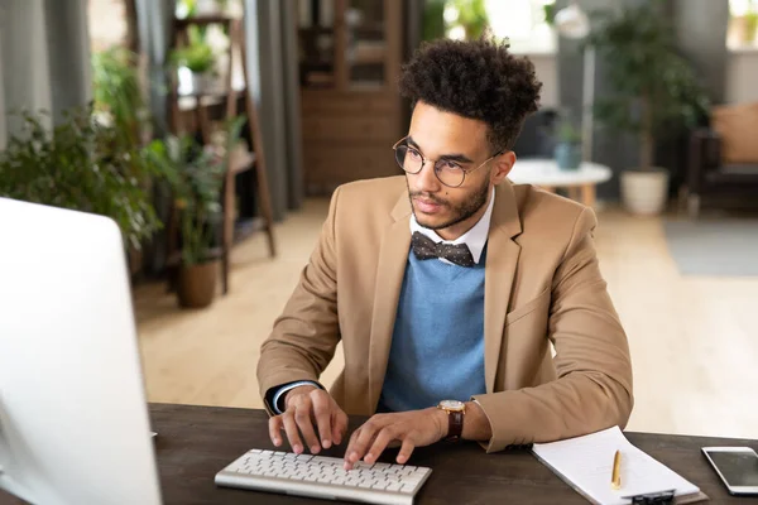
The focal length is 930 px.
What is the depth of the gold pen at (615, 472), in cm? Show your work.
Edges: (616, 449), (615, 489)
True span across the view ≈ 5.3 cm
Span in pixels = √((616 - 615)² + (489 - 449)²) = 40 px
Distance = focal length × true span / span in pixels = 930 × 5.3 / 40 = 123.2 cm
